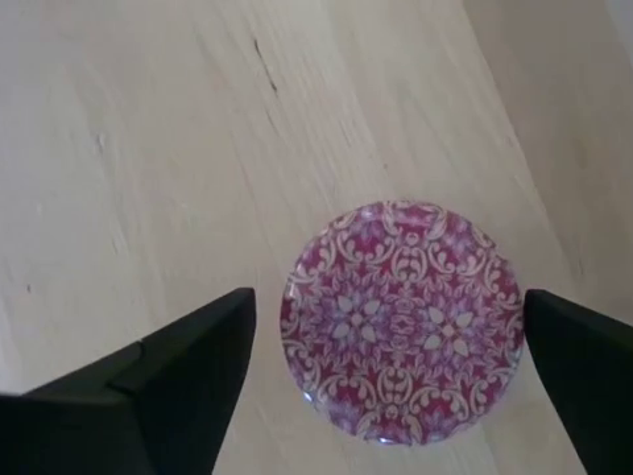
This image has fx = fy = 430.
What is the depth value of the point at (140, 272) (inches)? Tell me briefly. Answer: The camera is 6.0 in from the point at (140, 272).
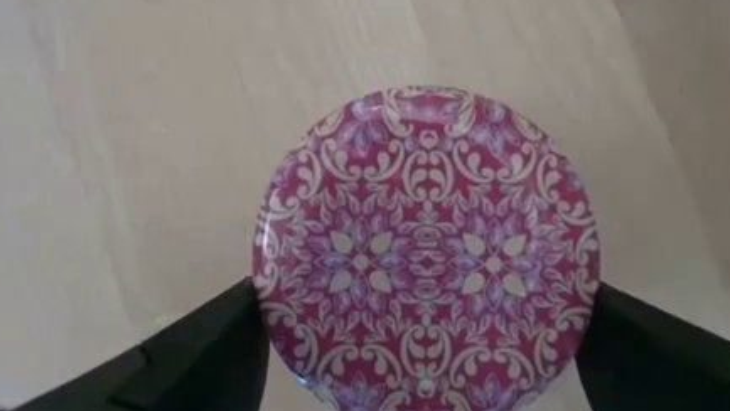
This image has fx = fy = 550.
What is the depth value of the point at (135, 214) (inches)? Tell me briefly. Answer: The camera is 5.3 in from the point at (135, 214).
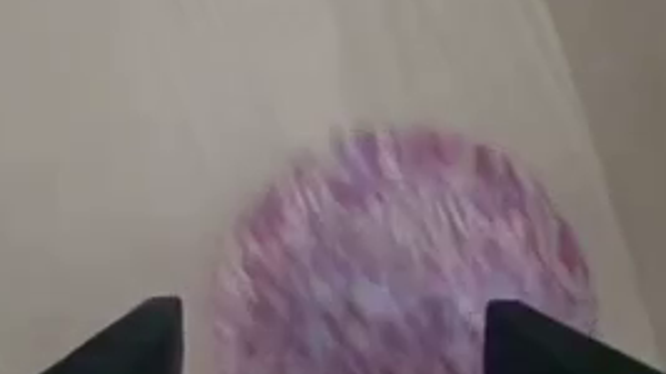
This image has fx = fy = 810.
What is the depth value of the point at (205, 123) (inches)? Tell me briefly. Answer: The camera is 6.5 in from the point at (205, 123).
